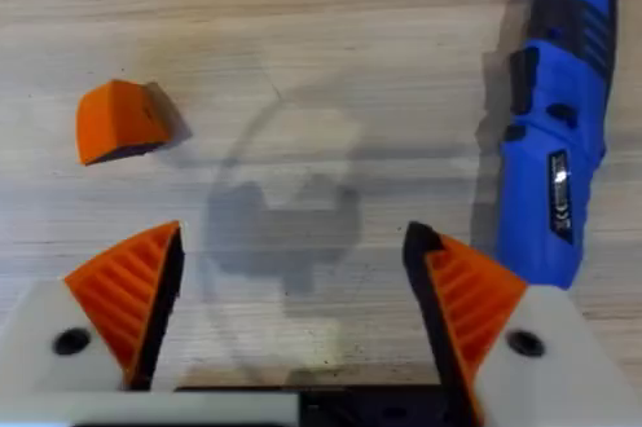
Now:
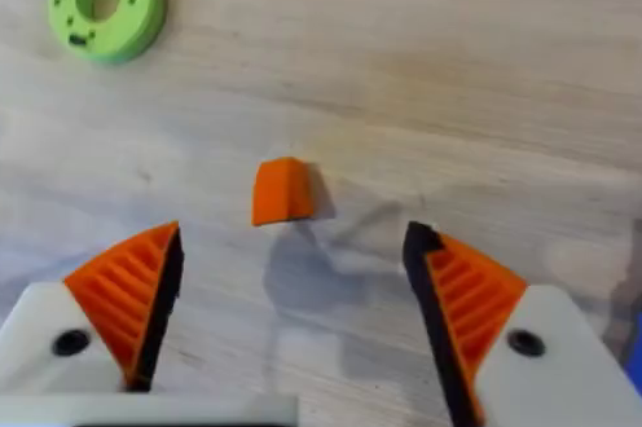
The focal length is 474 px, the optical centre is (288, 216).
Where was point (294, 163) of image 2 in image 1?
[121, 87]
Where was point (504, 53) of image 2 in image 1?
out of view
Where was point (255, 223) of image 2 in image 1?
[85, 161]
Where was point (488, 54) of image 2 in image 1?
out of view
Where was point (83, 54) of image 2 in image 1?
out of view
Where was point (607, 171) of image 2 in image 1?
[446, 11]
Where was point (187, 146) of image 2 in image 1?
[2, 103]
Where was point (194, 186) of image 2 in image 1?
[28, 146]
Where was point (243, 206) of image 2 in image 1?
hidden
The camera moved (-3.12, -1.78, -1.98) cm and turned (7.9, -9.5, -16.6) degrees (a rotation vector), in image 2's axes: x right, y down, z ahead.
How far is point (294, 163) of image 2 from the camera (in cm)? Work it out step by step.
Same point in image 1: (121, 87)
Lens distortion: small
With the camera's turn undone = (121, 87) rotated by (-7.9, 9.5, 16.6) degrees = (239, 129)
Parallax in x = 239 - 294 = -55 px
Pixels from centre = 239 - 288 = -49 px
Depth = (focal length * move right - pixels from centre * move ahead) / parallax = (474 * (-3.12) - (-49) * (-1.98)) / (-55) = (-1478.88 - 97.02) / (-55) = -1575.9 / (-55) = 28.7 cm
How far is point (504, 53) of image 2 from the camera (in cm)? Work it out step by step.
Same point in image 1: out of view, so can't triangulate
Depth ≈ 30.0 cm
